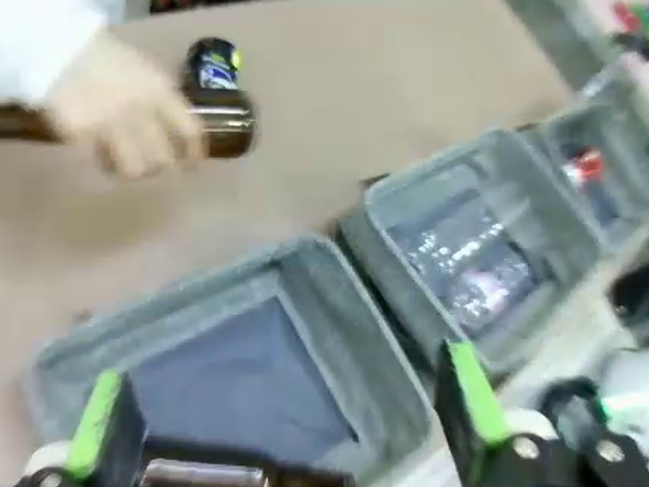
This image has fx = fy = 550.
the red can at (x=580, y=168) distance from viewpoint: 0.828 m
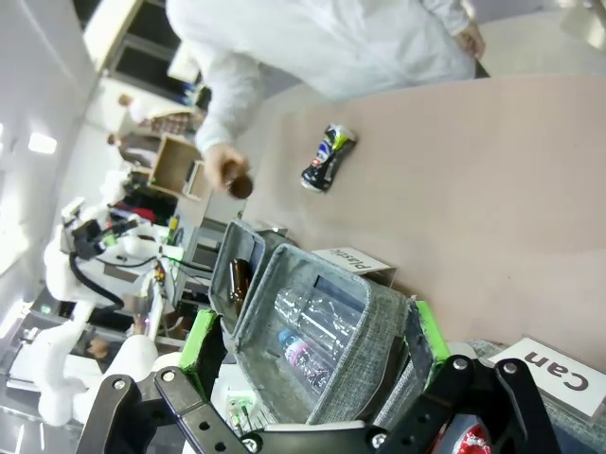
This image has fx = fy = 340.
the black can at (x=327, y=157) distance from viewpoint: 0.636 m
